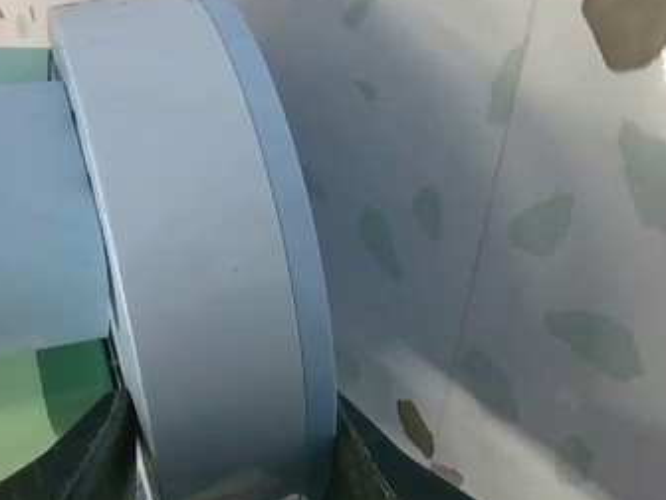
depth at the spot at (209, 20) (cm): 11.9
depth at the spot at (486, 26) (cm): 12.8
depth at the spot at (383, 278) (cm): 16.5
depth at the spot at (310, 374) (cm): 11.2
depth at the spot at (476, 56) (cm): 13.1
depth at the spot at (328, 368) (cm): 11.3
